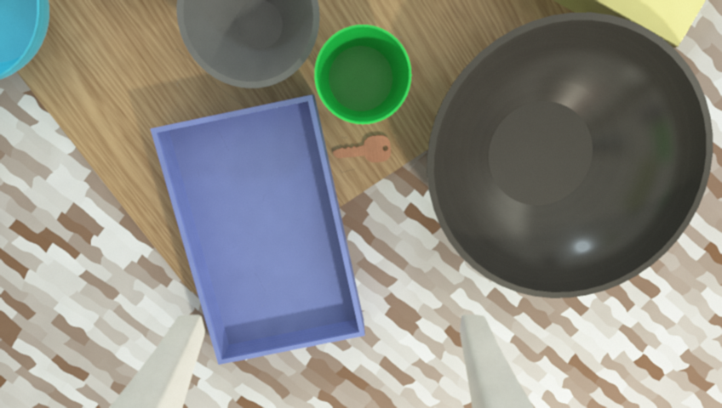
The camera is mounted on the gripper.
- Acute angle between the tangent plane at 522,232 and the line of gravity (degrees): 57 degrees
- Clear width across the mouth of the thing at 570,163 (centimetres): 16.9 cm
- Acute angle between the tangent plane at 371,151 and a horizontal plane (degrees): 0 degrees
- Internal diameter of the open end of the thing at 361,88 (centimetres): 5.2 cm
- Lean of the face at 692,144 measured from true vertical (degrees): 18 degrees
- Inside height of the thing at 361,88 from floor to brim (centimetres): 6.4 cm
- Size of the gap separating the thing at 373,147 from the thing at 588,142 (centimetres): 3.9 cm
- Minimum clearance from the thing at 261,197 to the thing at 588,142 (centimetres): 6.4 cm
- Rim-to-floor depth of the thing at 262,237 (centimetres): 2.3 cm
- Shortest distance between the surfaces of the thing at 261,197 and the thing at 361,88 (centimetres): 0.9 cm
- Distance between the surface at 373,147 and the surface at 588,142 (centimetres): 15.3 cm
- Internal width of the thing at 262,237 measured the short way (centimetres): 10.1 cm
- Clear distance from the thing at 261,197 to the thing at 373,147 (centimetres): 0.4 cm
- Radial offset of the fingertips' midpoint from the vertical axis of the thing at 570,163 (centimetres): 14.1 cm
